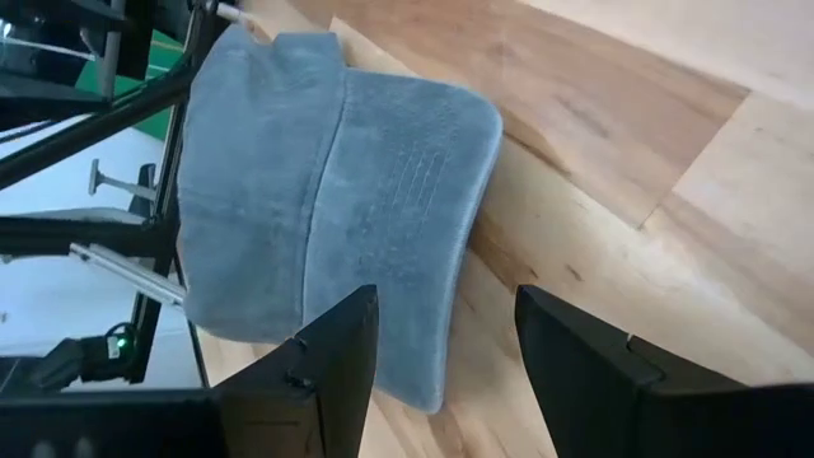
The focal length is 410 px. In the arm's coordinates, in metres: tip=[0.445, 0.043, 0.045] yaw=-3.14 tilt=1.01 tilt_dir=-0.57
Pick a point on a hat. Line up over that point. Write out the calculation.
Hat: at (340, 154)
Going straight down, the gripper lands at: (555, 297)
Gap right in the picture ≈ -0.060 m
Gap up in the picture ≈ 0.054 m
Picture right, in the arm's axes = (cos(yaw), sin(yaw)) = (cos(-3.14), sin(-3.14)) = (-1.000, -0.002)
Picture up, in the arm's axes = (-sin(yaw), cos(yaw)) = (0.002, -1.000)
Move = gap right × picture right + gap up × picture up = -0.060 × (-1.000, -0.002) + 0.054 × (0.002, -1.000) = (0.060, -0.054) m
Goal = tip + move = (0.445, 0.043) + (0.060, -0.054) = (0.505, -0.011) m
Distance to move = √(0.060² + (-0.054)²) = 0.081 m
Lined up to begin with (within 0.02 m)? 0.081 ≥ 0.02, so no
